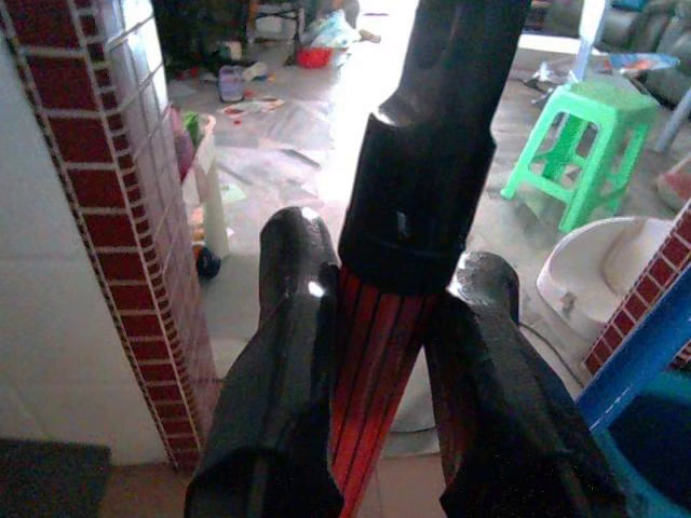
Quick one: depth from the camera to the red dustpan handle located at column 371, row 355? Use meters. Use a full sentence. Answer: The red dustpan handle located at column 371, row 355 sits 0.087m from the camera.
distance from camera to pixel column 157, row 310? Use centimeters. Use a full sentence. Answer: Pixel column 157, row 310 has a depth from the camera of 52.8cm.
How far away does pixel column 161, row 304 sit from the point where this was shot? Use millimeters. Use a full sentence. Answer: The estimated depth of pixel column 161, row 304 from the camera is 527mm.
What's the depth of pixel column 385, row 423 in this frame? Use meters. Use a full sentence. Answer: In camera coordinates, pixel column 385, row 423 has a depth of 0.105m.
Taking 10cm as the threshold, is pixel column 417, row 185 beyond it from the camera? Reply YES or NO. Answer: NO
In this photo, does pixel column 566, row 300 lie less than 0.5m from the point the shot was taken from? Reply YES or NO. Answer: NO
